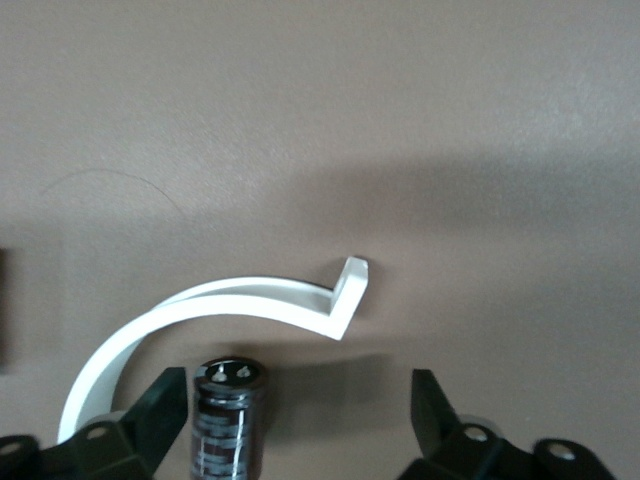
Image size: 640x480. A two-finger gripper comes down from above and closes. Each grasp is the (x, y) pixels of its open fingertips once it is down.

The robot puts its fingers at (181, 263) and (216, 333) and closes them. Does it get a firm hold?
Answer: Yes

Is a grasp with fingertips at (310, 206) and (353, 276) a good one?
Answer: No

